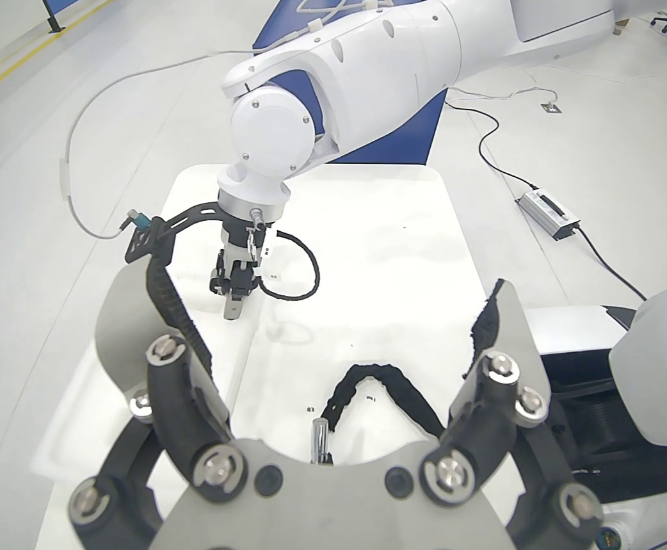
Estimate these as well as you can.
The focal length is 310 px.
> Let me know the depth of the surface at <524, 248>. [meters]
1.409 m
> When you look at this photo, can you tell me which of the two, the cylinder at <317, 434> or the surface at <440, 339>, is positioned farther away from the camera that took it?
the surface at <440, 339>
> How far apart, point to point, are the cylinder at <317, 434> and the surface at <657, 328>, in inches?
18.1 in
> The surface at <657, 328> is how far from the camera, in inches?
14.6 in
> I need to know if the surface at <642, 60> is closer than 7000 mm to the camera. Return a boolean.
true
